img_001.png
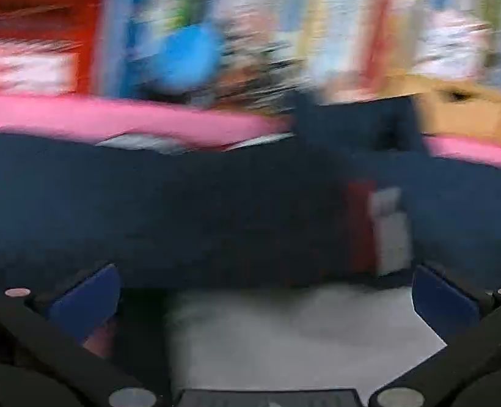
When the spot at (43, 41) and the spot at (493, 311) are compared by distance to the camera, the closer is the spot at (493, 311).
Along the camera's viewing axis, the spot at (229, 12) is 19 inches out.
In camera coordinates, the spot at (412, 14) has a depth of 22 inches.
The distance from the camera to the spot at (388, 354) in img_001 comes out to 8 inches.
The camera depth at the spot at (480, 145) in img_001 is 24 inches.
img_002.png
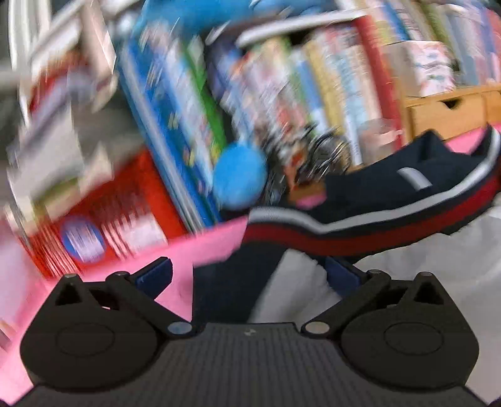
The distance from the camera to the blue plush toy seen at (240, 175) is 10 inches.
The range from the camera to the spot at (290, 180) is 13 inches.
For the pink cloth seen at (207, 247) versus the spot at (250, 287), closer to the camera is the spot at (250, 287).
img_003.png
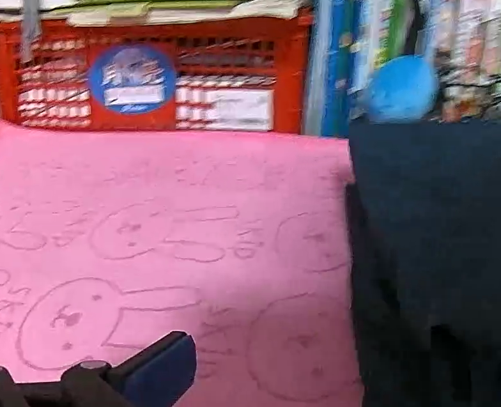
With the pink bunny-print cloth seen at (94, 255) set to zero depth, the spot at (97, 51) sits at 7 inches.
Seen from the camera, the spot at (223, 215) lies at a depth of 14 inches.
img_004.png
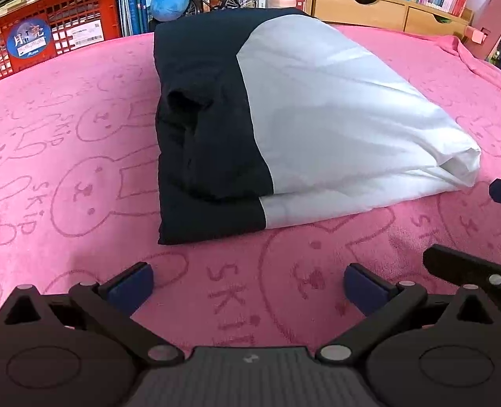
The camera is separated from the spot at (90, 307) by 3 inches.
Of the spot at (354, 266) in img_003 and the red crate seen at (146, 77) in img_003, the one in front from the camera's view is the spot at (354, 266) in img_003.
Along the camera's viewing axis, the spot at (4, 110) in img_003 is 20 inches out.
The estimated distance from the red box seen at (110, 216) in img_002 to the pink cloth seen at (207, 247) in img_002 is 6 inches.
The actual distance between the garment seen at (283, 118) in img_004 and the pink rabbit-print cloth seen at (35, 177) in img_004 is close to 8 inches.
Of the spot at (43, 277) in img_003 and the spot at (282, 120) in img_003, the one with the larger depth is the spot at (282, 120) in img_003.
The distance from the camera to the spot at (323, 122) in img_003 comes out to 19 inches.
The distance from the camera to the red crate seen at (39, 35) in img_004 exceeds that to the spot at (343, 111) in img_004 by 7 inches.
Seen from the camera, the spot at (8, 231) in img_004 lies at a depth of 6 inches.
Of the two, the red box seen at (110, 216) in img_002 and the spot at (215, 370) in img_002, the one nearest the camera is the spot at (215, 370) in img_002.
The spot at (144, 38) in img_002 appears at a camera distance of 8 inches.
